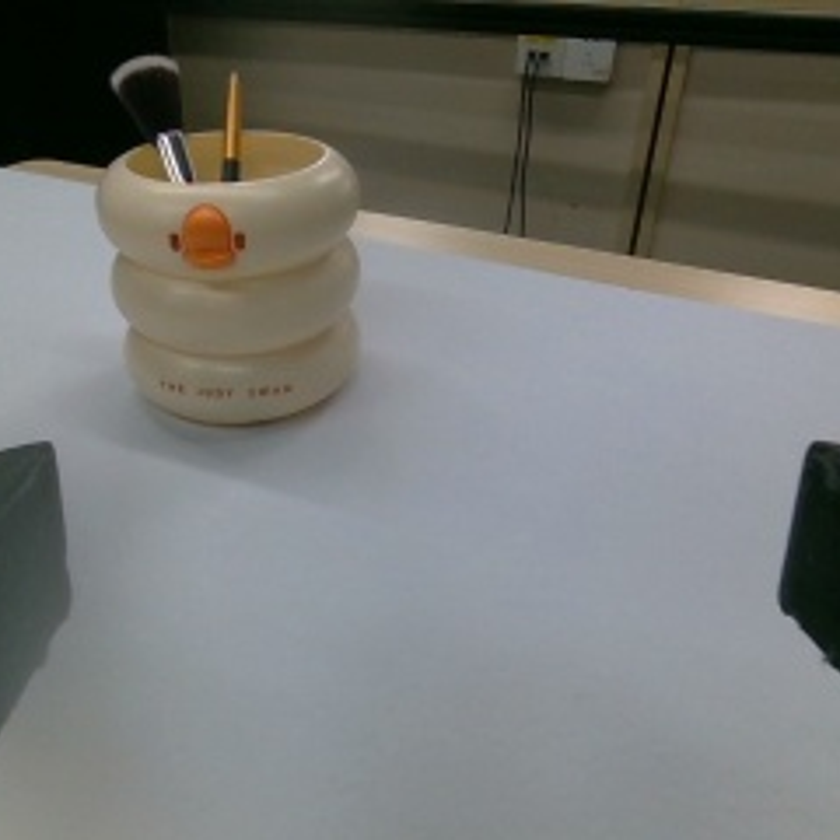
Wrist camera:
[INFO] the cup distance from viewpoint (millimetres): 270
[INFO] the cup aperture needed (millimetres): 96
[INFO] dist the makeup brush at <148, 78> to the cup at <236, 271> (millimetres): 97
[INFO] the makeup brush at <148, 78> distance from lens (millimetres): 300
